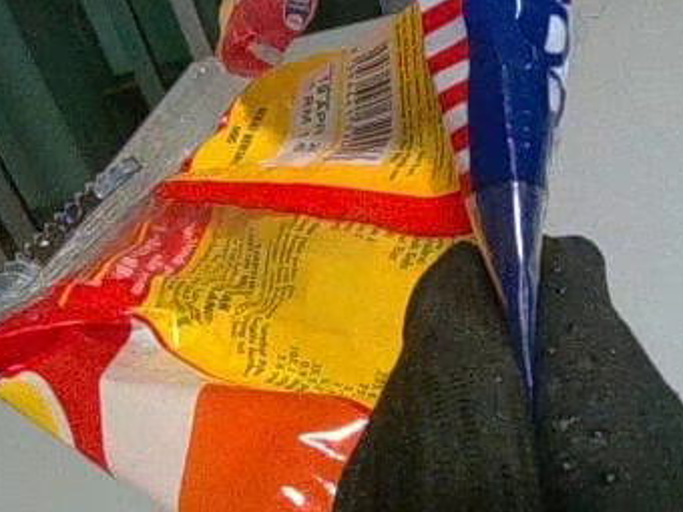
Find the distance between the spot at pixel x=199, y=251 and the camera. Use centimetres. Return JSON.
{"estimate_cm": 16.3}
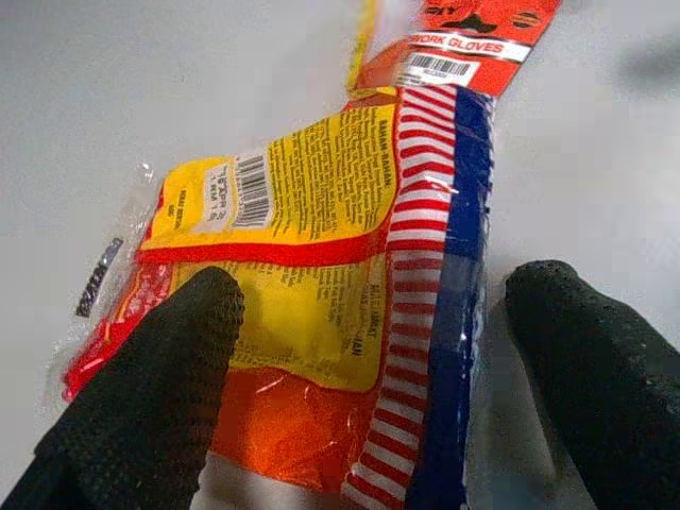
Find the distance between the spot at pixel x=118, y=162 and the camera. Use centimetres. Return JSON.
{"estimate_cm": 19.9}
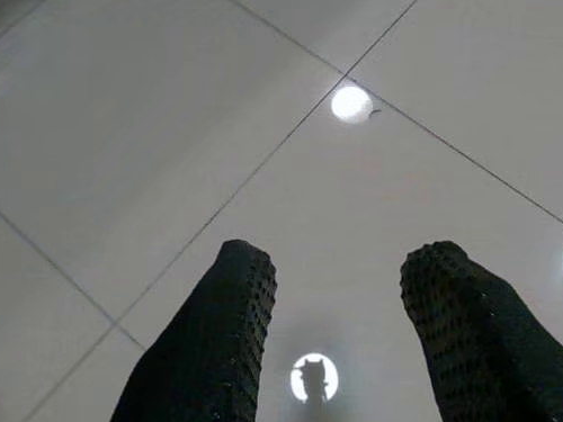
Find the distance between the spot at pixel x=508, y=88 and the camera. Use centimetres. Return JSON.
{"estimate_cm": 78.3}
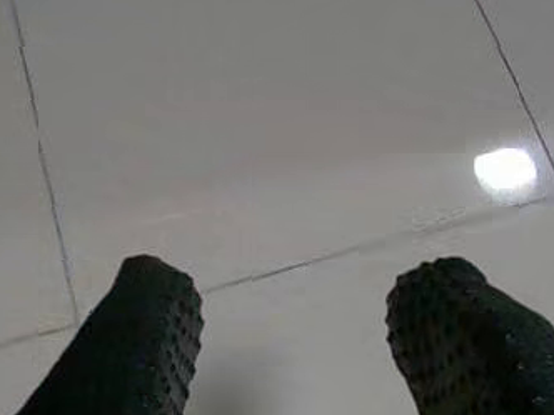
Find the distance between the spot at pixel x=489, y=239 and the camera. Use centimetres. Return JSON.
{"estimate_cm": 74.2}
